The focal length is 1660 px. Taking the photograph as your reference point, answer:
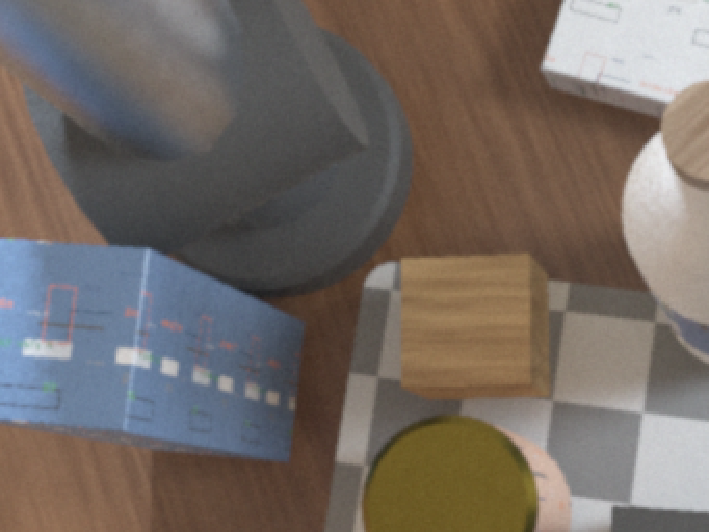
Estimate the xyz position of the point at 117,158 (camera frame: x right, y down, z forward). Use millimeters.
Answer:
(-94, -43, 671)

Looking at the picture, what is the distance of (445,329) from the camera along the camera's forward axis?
73.4 centimetres

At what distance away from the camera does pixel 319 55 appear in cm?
70.7

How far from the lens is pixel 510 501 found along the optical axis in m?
0.662

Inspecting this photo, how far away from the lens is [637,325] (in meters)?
0.771

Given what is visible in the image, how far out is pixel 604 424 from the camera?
0.767m

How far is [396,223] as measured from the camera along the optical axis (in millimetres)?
805

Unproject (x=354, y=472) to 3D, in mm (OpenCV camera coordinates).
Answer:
(0, 99, 794)

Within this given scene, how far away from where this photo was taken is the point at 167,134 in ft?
2.125

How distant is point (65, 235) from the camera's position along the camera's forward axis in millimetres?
855

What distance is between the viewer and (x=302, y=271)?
2.565ft
